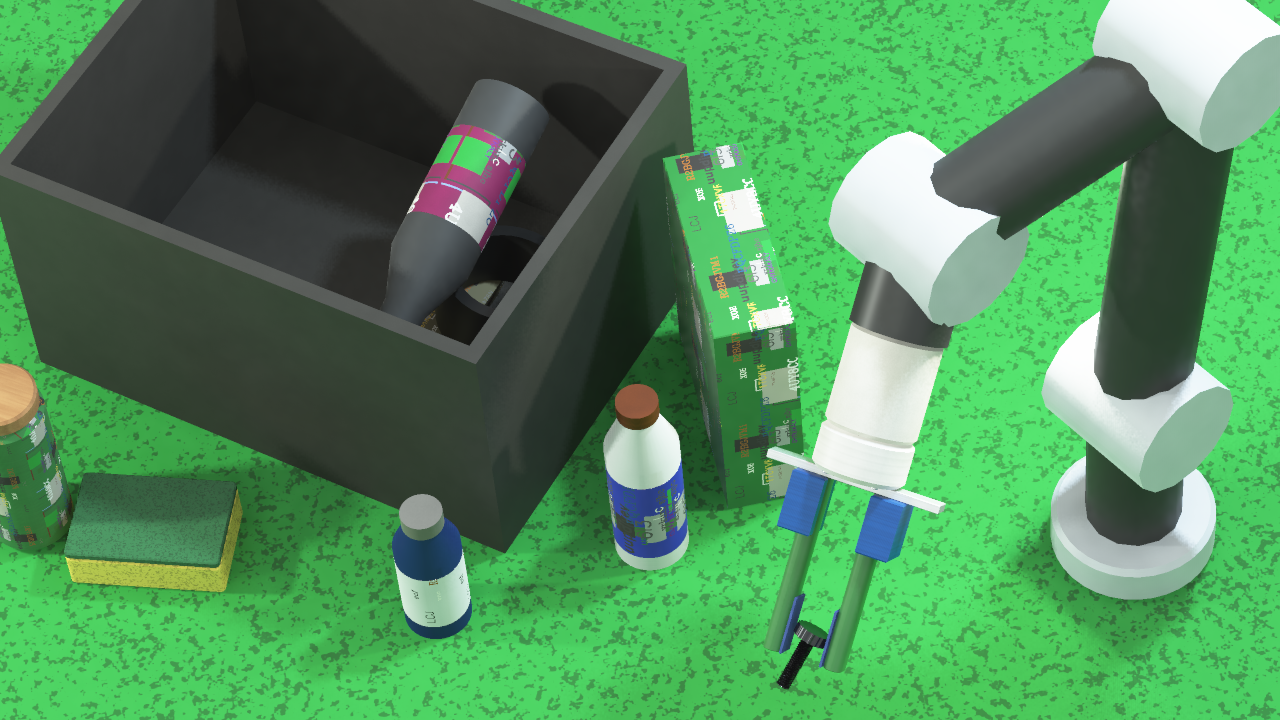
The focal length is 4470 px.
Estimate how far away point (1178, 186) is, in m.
2.844
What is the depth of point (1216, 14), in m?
2.764
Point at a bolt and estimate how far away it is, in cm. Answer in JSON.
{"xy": [802, 651], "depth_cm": 293.5}
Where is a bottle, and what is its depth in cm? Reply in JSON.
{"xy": [431, 569], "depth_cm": 308.4}
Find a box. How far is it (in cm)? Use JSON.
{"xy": [734, 321], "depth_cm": 305.4}
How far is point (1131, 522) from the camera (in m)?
3.096
